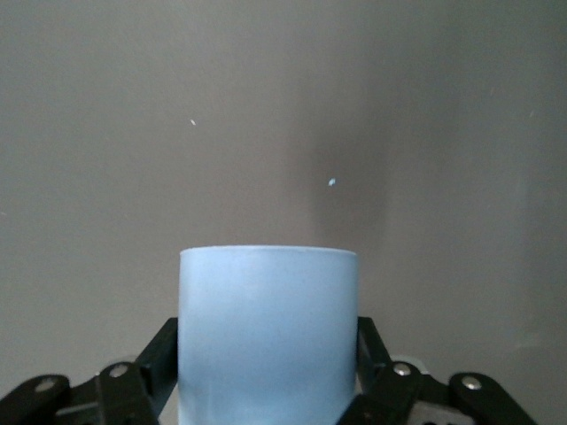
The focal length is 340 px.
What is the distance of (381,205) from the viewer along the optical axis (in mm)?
348

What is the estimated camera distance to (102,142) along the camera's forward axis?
33.8 cm

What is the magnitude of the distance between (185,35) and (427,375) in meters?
0.355

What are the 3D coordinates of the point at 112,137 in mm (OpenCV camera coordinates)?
(-172, -76, 338)

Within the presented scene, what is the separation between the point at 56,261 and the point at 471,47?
0.474 meters

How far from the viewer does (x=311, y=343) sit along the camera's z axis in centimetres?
11.0

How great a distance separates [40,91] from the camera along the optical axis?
1.099 ft

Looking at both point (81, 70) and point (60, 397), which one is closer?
point (60, 397)

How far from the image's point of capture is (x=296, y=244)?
0.346 metres

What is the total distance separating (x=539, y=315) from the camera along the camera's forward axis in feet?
1.163

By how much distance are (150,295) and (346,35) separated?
32.8 cm

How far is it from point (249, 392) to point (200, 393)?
0.019 meters

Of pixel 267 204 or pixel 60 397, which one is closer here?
pixel 60 397

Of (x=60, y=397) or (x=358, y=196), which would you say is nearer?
(x=60, y=397)

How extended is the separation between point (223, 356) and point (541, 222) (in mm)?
378

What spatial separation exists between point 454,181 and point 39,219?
420mm

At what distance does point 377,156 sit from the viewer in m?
0.347

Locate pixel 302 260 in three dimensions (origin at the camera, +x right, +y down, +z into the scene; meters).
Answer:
(0.005, 0.015, 0.112)

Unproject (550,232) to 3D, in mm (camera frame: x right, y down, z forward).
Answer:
(276, 19, 354)

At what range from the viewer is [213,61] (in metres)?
0.341

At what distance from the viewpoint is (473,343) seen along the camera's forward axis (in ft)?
1.158
